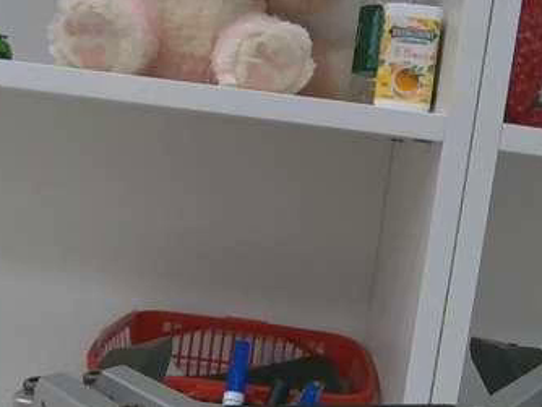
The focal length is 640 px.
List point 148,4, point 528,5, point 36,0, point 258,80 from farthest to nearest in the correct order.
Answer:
point 36,0 > point 528,5 > point 148,4 > point 258,80

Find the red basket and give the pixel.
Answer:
[231,338]

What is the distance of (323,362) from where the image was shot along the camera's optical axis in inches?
26.03

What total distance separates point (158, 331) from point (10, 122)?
0.273 metres

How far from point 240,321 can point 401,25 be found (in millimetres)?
364

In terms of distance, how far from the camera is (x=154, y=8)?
52.3cm

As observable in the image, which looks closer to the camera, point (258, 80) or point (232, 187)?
point (258, 80)

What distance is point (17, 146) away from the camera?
27.20 inches

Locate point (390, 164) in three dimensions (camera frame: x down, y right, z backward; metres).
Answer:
(-0.041, 0.127, -0.674)

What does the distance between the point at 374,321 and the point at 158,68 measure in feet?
1.056

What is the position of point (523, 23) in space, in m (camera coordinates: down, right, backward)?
(-0.165, 0.231, -0.576)

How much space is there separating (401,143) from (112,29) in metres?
0.292

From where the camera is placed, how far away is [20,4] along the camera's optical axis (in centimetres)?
67.3

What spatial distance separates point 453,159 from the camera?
0.431m

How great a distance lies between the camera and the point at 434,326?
44.4 centimetres

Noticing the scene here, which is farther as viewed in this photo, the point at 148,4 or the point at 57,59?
the point at 148,4

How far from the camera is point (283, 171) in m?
0.680

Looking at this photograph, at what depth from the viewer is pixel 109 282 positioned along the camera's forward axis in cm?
70.2
